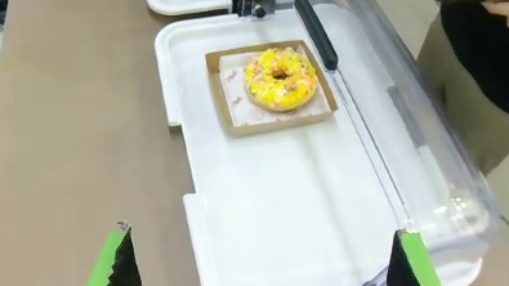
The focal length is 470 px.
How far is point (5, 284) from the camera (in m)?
0.45
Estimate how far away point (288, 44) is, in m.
0.64
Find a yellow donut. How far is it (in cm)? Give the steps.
Position in the image: (280, 77)
Edges: (245, 79), (317, 79)
Size in pixels = 317 - 245 = 72 px
Actual size ≈ 9.3 cm
Distance = focal length · actual size / size in pixels = 470 · 9.3 / 72 = 60.7 cm
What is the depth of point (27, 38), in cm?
68.1
